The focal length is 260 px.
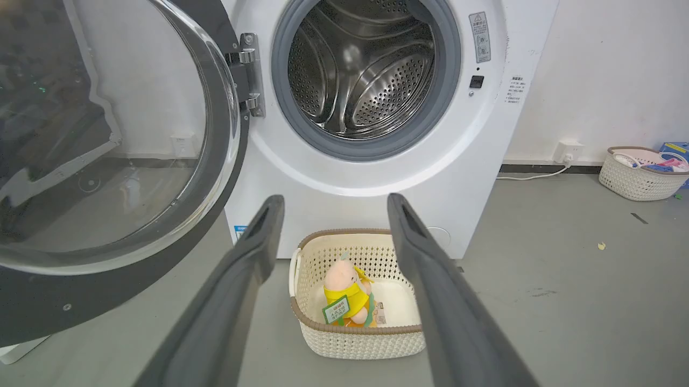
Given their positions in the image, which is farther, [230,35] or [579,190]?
[579,190]

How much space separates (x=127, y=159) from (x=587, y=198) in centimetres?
144.8

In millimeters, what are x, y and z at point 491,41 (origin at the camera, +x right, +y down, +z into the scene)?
(259, -252, 444)

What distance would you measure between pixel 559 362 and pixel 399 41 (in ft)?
2.887

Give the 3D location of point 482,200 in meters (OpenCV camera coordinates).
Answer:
(0.323, 0.032, 0.602)

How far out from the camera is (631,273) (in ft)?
2.321

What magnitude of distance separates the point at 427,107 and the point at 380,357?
49.6cm

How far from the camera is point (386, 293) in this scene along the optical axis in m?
0.645

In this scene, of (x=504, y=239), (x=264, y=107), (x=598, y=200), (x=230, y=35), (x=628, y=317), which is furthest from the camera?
(x=598, y=200)

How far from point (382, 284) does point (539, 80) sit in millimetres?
984

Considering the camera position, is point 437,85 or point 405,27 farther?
point 405,27

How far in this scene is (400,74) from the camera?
0.799 meters

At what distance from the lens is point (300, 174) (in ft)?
1.876

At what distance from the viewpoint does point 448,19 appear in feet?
1.398

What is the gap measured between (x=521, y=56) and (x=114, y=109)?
1.952ft

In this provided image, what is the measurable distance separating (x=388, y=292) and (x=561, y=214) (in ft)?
2.536

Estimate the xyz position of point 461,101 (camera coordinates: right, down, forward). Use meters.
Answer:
(0.230, -0.164, 0.501)

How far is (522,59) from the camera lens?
0.443 meters

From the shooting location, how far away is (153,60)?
286mm

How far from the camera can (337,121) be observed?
900mm

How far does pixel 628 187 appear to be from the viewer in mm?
1022

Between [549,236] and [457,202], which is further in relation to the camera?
[549,236]

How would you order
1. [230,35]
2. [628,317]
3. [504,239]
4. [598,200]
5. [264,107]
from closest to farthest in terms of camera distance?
[230,35]
[264,107]
[628,317]
[504,239]
[598,200]
